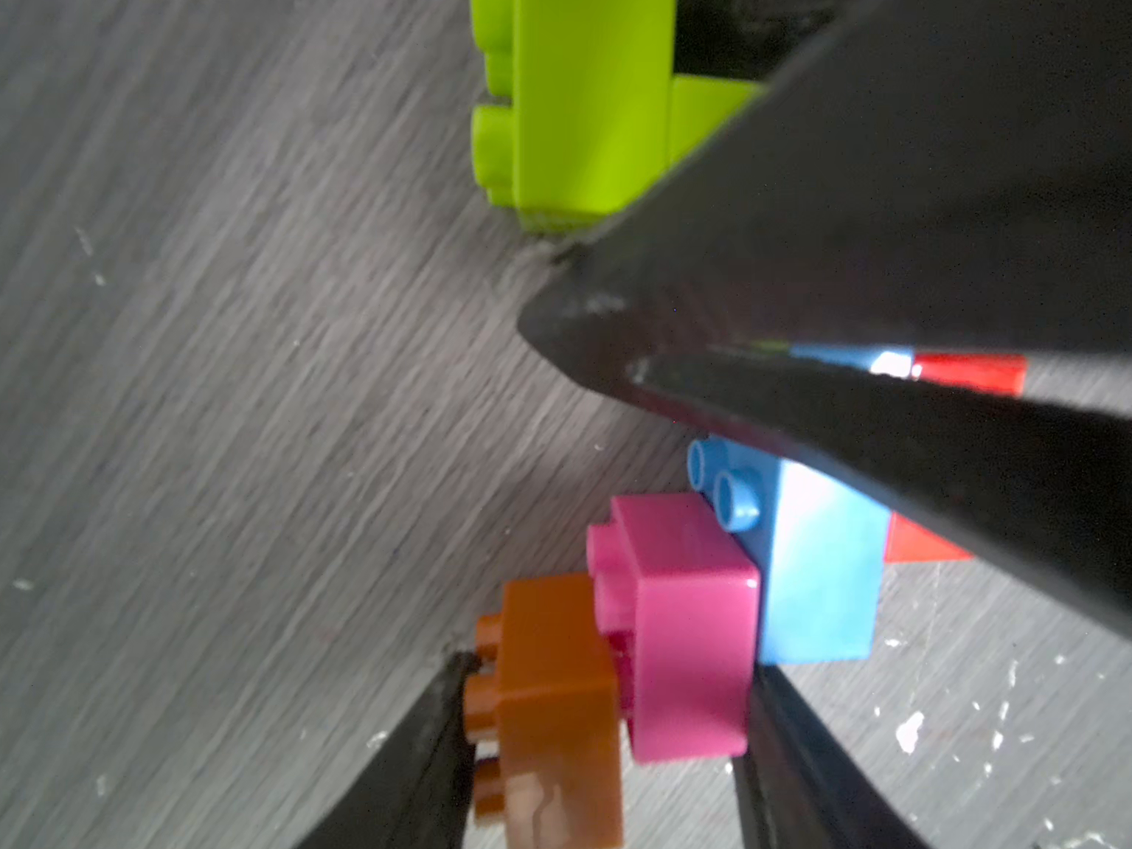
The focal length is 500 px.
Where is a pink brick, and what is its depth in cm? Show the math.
Location: (672, 572)
Edge pixels: (601, 631), (756, 620)
Size in pixels = sqrt((756 - 601)**2 + (631 - 620)**2) = 155 px
Real size ~ 2.5 cm
Depth = focal length * real size / size in pixels = 500 * 2.5 / 155 = 8.1 cm
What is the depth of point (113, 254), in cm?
8.1
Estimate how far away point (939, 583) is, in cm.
11.8
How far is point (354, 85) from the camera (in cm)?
8.2
